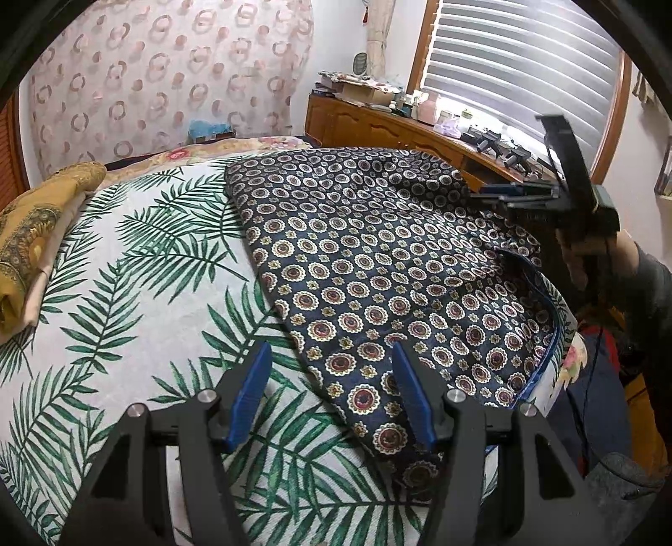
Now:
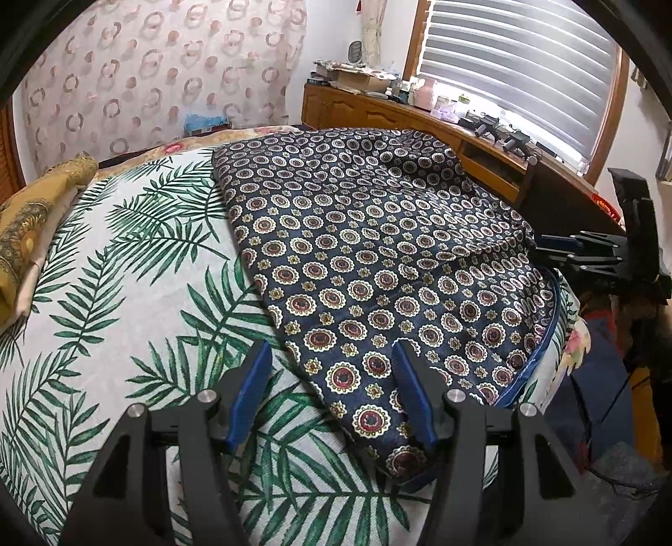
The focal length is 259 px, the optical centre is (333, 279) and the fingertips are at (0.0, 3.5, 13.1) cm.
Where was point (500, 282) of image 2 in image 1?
[502, 307]
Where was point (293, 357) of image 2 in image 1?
[316, 380]
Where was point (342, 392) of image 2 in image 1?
[363, 412]
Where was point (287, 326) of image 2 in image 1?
[309, 351]
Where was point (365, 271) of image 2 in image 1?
[379, 296]
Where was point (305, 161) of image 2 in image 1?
[319, 181]
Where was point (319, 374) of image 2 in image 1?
[341, 396]
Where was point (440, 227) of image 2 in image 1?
[448, 252]
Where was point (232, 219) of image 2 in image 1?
[250, 241]
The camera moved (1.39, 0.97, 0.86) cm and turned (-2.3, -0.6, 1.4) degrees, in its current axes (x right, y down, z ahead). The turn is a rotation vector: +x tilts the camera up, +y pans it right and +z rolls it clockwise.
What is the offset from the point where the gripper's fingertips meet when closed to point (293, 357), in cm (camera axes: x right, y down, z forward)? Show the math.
Match in image 1: (316, 380)
Lens distortion: small
Without the rotation = (316, 380) rotated by (2.3, 0.6, -1.4) degrees = (321, 368)
Disparity in x = 321 - 293 = 28 px
Pixels from centre = 321 - 333 = -12 px
Depth = (focal length × move right - pixels from centre × move ahead) / disparity = (259 × 1.39 - (-12) × 0.86) / 28 = (360.01 - (-10.32)) / 28 = 370.33 / 28 = 13.2 cm
Right of the camera = (x - centre x) × depth / focal length = (293 - 333) × 13.2 / 259 = -2.0 cm
Down from the camera = (y - centre y) × depth / focal length = (357 - 279) × 13.2 / 259 = 4.0 cm
Offset = (right, down, depth) - fingertips = (-2.0, 4.0, 13.2) - (0.0, 3.5, 13.1) = (-2.0, 0.5, 0.1) cm
Between the fingers? maybe
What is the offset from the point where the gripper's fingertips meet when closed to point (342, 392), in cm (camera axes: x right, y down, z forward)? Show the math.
Match in image 1: (363, 412)
Lens distortion: too large to triangulate
Depth by eye ≈ 11.2 cm
Right of the camera ≈ 0.4 cm
Down from the camera ≈ 5.2 cm
Offset = (right, down, depth) - fingertips = (0.4, 5.2, 11.2) - (0.0, 3.5, 13.1) = (0.4, 1.7, -1.9) cm
Between the fingers? maybe
